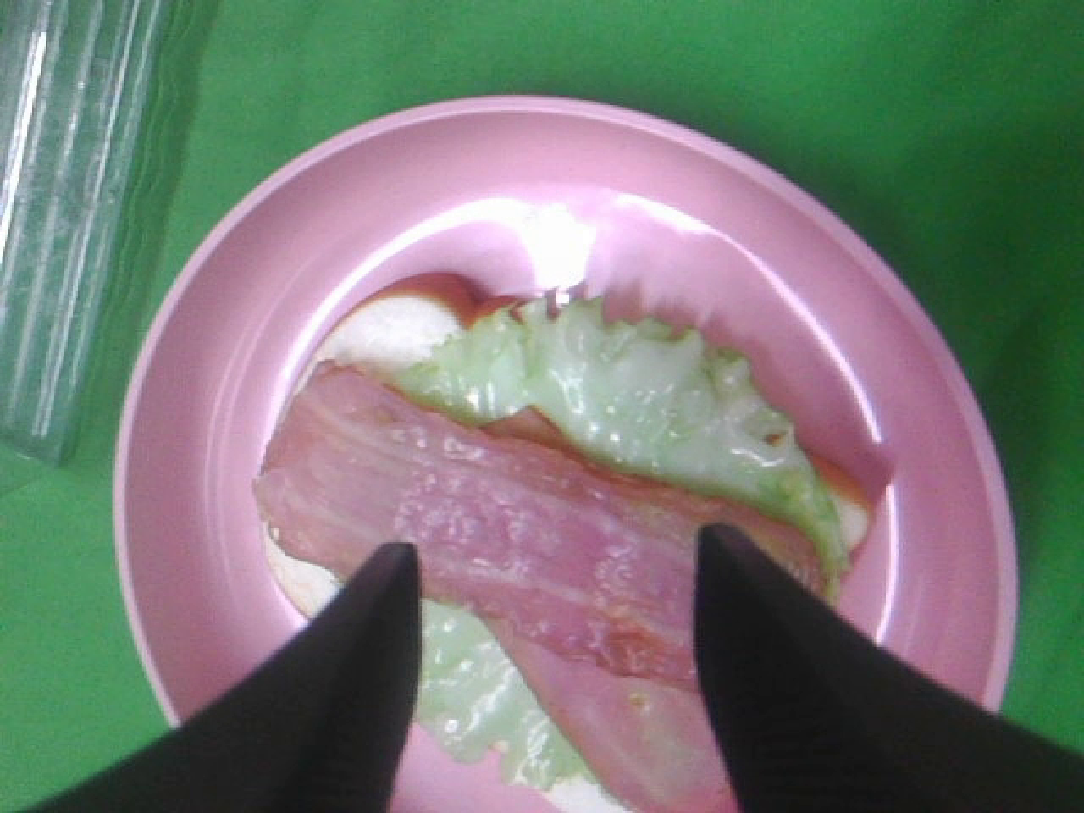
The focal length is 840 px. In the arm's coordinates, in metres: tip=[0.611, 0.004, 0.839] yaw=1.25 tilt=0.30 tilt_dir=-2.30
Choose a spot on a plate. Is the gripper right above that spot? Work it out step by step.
Plate: pixel (517, 193)
Spot straight below the gripper: (624, 443)
Offset right in the picture ≈ -0.031 m
Offset up in the picture ≈ 0.053 m
Picture right, in the arm's axes = (cos(yaw), sin(yaw)) = (cos(1.25), sin(1.25)) = (0.315, 0.949)
Picture up, in the arm's axes = (-sin(yaw), cos(yaw)) = (-0.949, 0.315)
Move = offset right * picture right + offset up * picture up = -0.031 * (0.315, 0.949) + 0.053 * (-0.949, 0.315) = (-0.060, -0.013) m
New position = tip + move = (0.611, 0.004) + (-0.060, -0.013) = (0.551, -0.009) m
Distance to move = sqrt((-0.060)^2 + (-0.013)^2) = 0.061 m
Lined up (within 0.02 m)? 0.061 >= 0.02, so no
